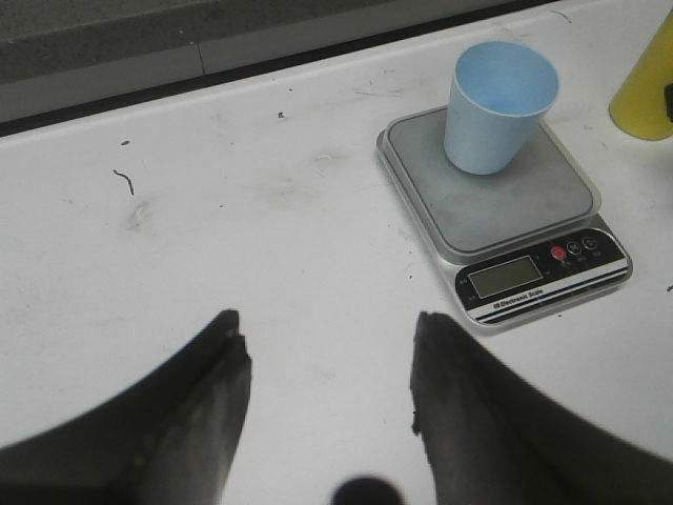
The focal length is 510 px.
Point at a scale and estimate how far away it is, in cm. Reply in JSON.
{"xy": [519, 242], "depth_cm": 40.4}
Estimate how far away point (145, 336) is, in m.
0.39
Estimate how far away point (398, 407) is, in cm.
36.5
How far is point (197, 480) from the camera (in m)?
0.09
